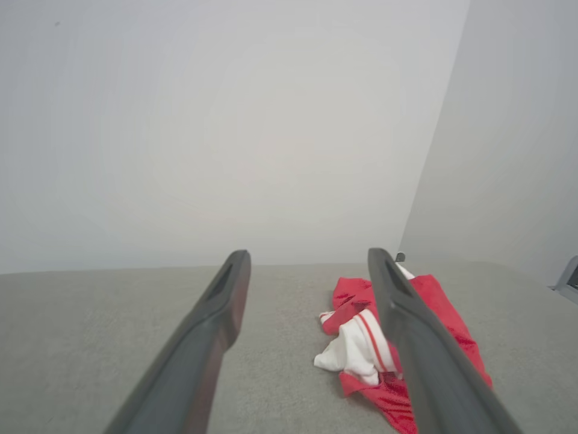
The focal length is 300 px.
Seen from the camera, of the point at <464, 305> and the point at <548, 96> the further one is the point at <548, 96>.
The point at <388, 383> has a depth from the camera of 11.0 in.
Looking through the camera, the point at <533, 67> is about 29.3 in away.
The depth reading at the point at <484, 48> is 27.2 in.
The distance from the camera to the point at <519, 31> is 27.2 in.
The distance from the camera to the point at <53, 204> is 23.0 in.
